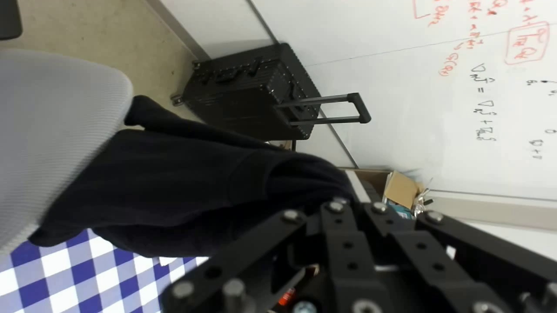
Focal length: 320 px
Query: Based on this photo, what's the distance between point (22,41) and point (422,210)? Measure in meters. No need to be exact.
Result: 2.1 meters
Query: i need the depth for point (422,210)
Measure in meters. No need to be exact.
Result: 1.9 meters
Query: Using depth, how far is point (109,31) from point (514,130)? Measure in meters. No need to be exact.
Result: 1.9 meters
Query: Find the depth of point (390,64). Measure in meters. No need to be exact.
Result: 1.3 meters
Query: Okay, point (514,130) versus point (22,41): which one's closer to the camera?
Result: point (22,41)
